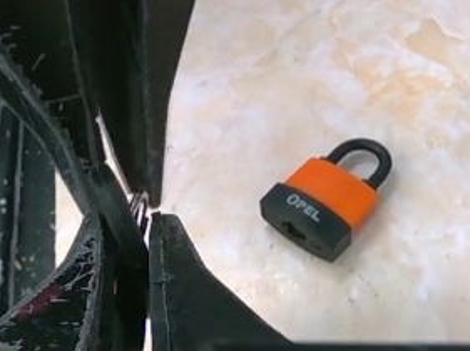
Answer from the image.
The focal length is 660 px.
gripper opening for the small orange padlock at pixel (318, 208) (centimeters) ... 4.1
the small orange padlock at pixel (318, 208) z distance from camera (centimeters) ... 31.9
